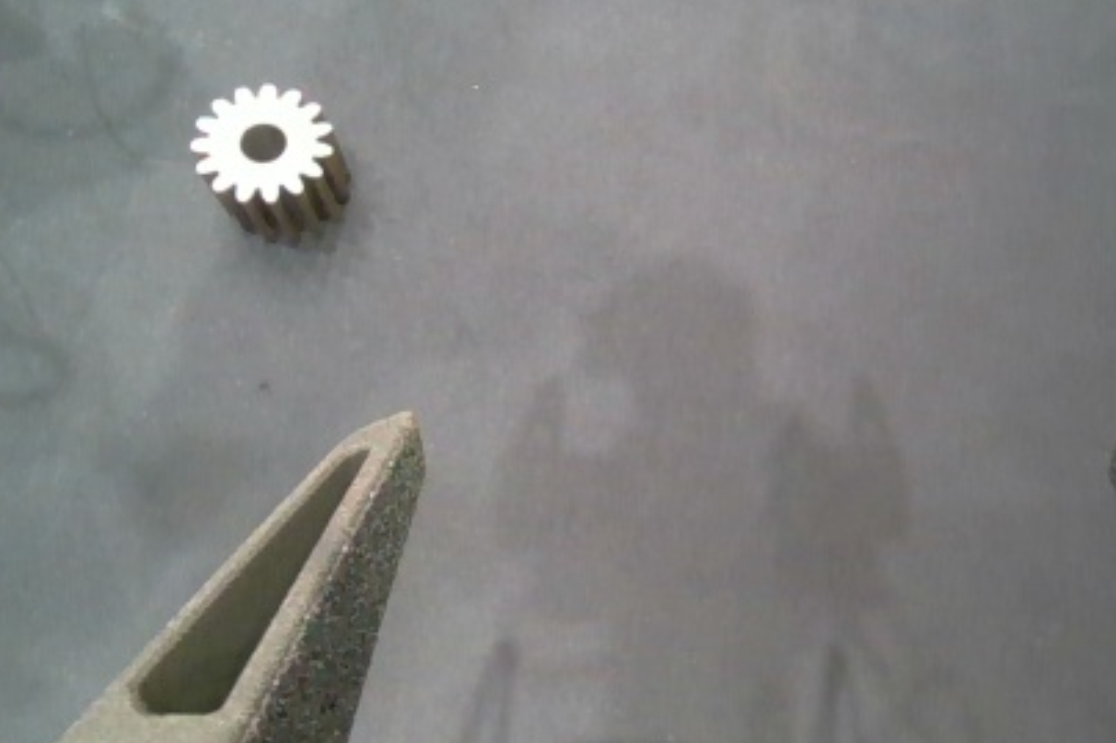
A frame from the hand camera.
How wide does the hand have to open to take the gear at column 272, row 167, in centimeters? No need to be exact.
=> 4 centimeters
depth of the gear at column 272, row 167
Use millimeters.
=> 276 millimeters
